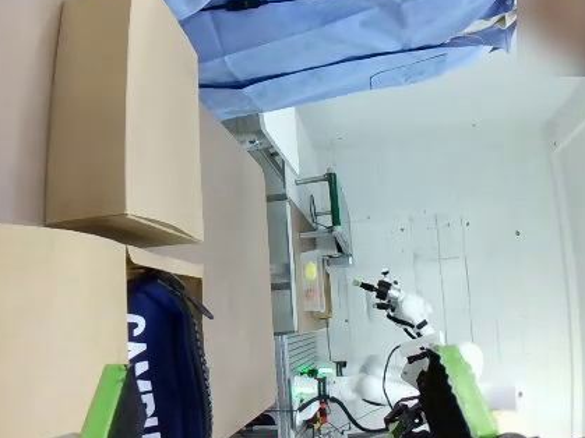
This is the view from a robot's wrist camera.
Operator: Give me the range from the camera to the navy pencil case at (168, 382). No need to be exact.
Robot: Maybe 46 cm.
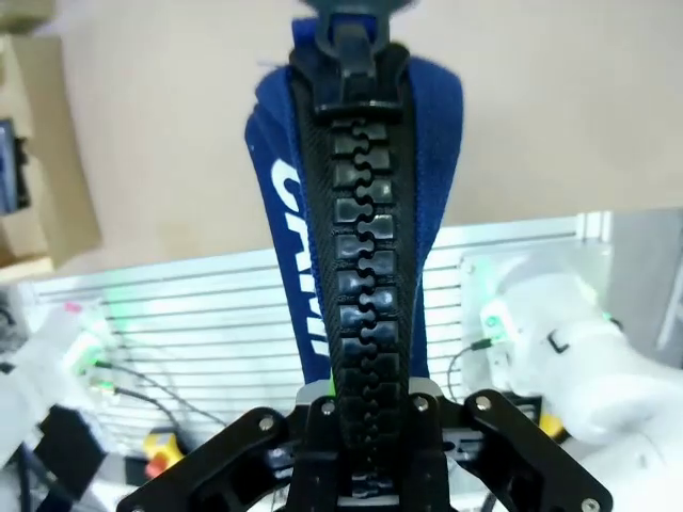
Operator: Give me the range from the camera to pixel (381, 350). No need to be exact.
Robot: Maybe 8 cm.
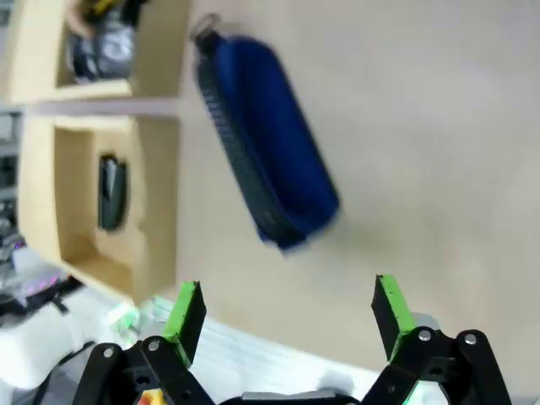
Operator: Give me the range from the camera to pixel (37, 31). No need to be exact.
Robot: Maybe 34 cm.
